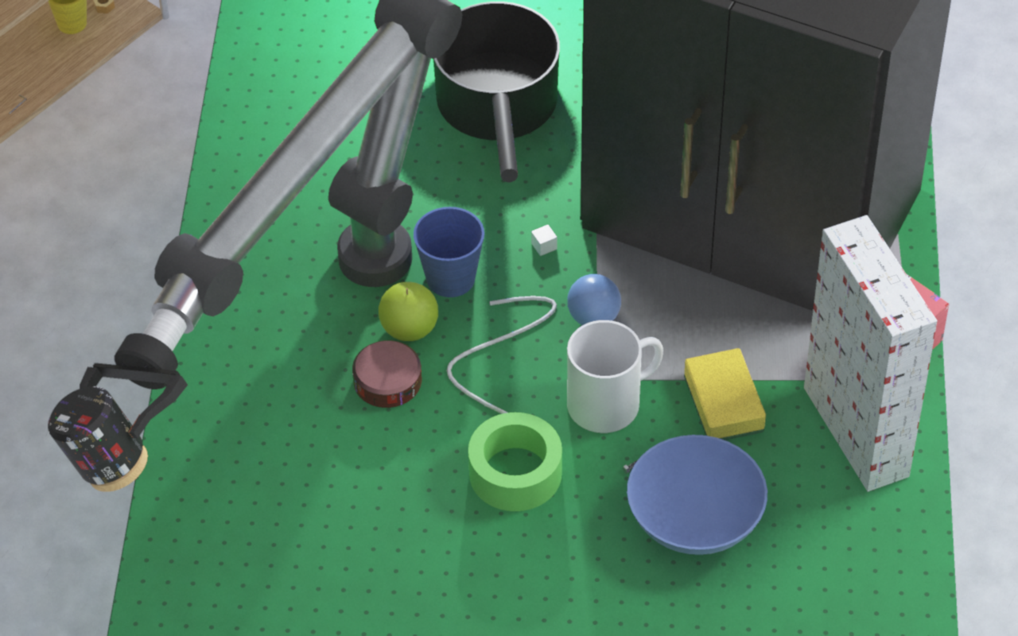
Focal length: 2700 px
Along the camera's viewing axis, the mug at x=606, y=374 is 3.36 meters out.
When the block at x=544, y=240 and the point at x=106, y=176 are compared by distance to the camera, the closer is the block at x=544, y=240.
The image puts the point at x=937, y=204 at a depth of 4.40 meters.
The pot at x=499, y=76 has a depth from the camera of 3.69 meters.
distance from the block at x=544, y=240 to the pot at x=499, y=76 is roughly 0.32 meters
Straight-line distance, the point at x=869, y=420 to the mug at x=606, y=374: 0.36 meters.
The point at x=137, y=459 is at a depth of 3.12 meters.
